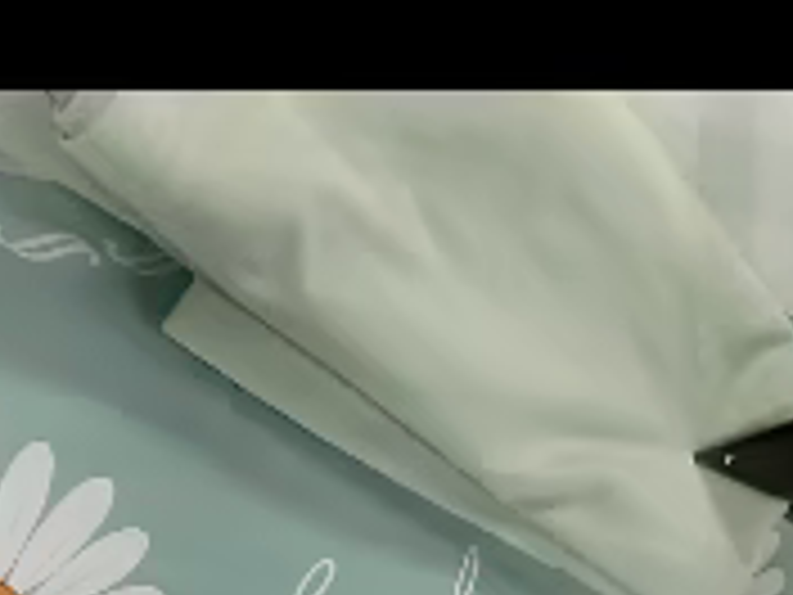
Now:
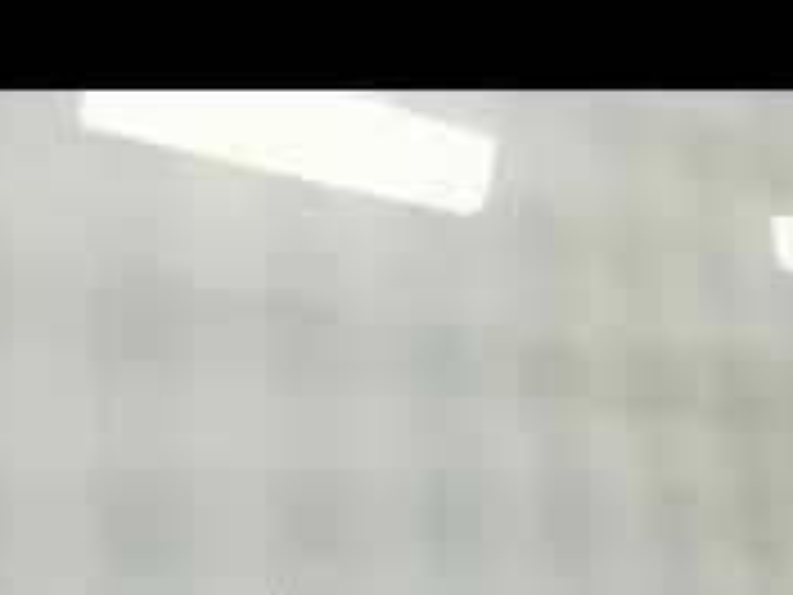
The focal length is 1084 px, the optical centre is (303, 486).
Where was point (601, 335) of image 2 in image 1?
out of view
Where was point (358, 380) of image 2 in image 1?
out of view
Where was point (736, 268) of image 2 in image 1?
out of view
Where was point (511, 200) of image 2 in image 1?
out of view
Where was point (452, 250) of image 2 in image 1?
out of view
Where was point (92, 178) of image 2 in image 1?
out of view
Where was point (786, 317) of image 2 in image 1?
out of view
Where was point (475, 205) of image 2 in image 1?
out of view
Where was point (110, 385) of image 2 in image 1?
out of view
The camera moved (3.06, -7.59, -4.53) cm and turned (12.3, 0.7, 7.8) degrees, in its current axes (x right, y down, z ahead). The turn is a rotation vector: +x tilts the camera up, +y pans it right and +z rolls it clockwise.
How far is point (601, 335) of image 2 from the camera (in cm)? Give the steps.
Same point in image 1: out of view, so can't triangulate
Depth ≈ 58.9 cm
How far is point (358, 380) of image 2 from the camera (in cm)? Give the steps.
Same point in image 1: out of view, so can't triangulate
Depth ≈ 49.4 cm
